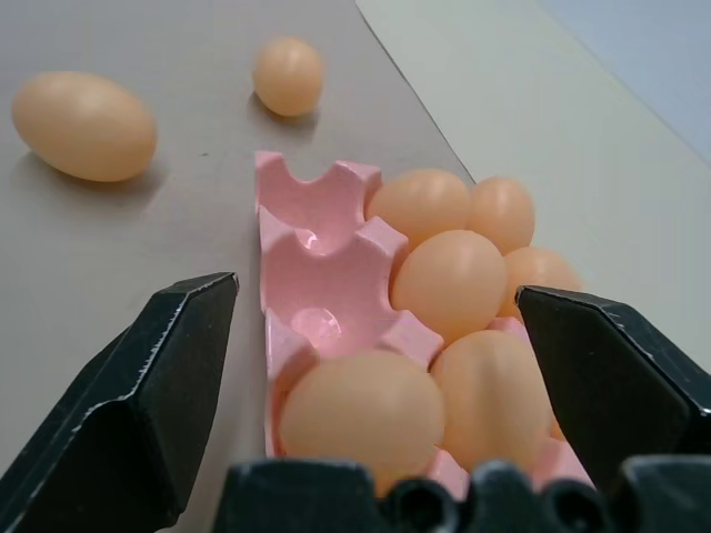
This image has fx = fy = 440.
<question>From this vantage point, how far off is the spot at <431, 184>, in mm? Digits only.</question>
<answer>183</answer>
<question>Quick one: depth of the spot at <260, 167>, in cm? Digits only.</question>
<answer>17.9</answer>
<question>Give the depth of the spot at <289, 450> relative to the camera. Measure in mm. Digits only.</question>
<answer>112</answer>
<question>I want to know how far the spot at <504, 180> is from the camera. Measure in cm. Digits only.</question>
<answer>20.6</answer>
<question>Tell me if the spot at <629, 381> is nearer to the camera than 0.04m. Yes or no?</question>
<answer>No</answer>
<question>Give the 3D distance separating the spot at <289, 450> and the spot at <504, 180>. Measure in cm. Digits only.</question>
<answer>15.6</answer>
